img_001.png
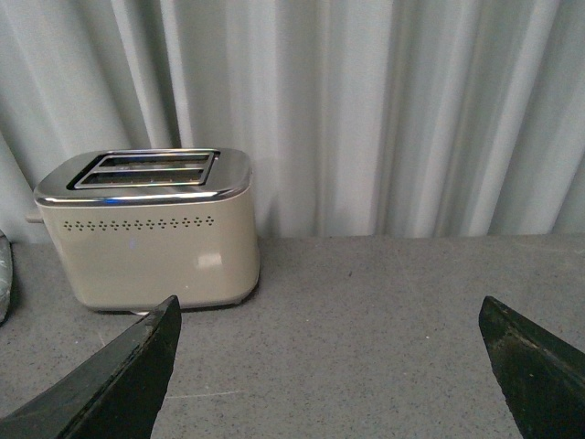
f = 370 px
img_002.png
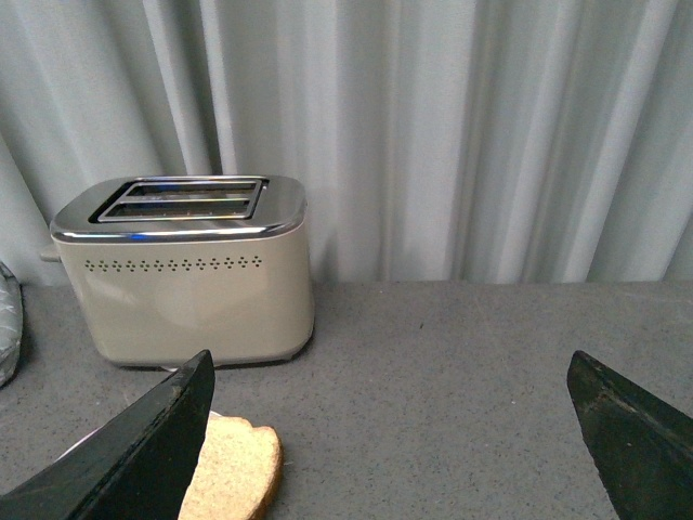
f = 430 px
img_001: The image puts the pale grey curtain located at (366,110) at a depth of 21.3 in.
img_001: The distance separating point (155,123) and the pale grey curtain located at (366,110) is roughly 12.6 in.
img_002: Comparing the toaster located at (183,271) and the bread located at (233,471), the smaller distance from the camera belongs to the bread.
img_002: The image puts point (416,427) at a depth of 16.5 in.
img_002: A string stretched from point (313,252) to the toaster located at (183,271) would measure 11.0 in.
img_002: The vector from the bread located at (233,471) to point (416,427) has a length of 6.9 in.
